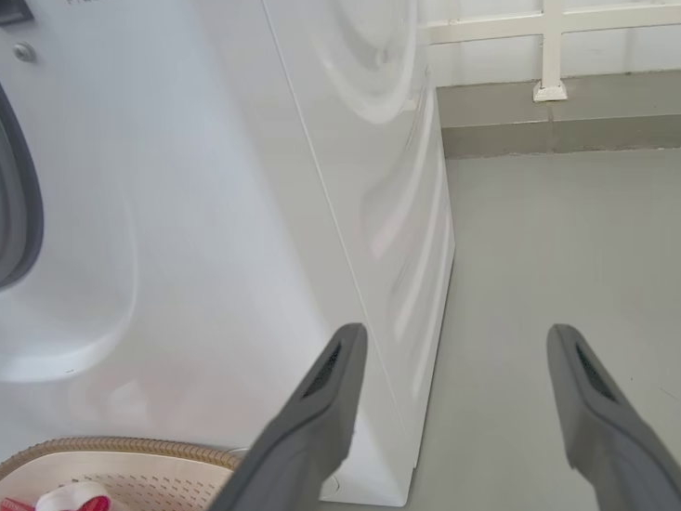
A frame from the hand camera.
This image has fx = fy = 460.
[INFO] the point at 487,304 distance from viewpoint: 0.62 metres
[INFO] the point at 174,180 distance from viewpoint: 0.22 metres
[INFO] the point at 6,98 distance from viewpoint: 0.24 metres
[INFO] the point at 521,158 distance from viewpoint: 0.89 metres
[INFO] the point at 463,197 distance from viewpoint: 0.84 metres
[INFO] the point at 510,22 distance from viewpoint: 0.83 metres
